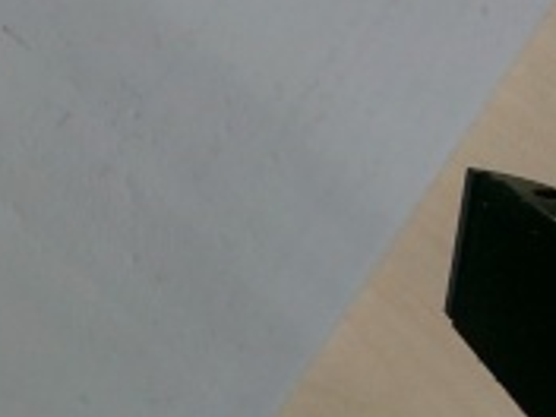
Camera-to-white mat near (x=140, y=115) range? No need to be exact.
11 inches
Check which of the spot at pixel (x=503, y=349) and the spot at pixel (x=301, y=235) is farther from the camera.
the spot at pixel (x=301, y=235)
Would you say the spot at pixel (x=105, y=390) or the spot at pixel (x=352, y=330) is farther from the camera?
the spot at pixel (x=352, y=330)
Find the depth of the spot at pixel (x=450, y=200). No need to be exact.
13 inches
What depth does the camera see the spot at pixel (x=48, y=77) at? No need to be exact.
11 inches
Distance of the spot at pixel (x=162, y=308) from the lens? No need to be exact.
11 inches
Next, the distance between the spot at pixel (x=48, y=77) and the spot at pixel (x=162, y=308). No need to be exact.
4 inches
